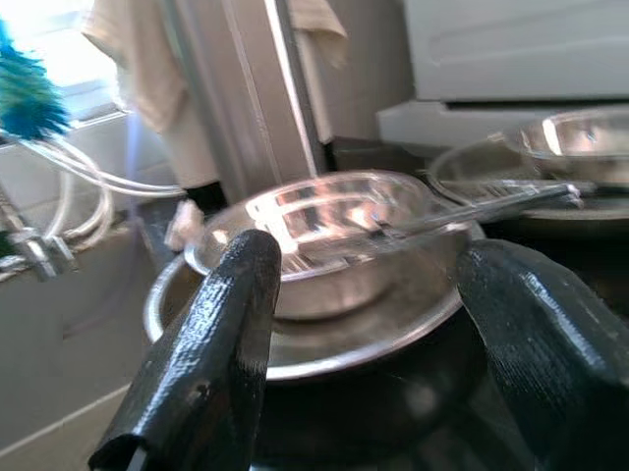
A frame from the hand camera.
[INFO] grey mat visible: No.
[INFO] steel bowl position in the image: x=333, y=230
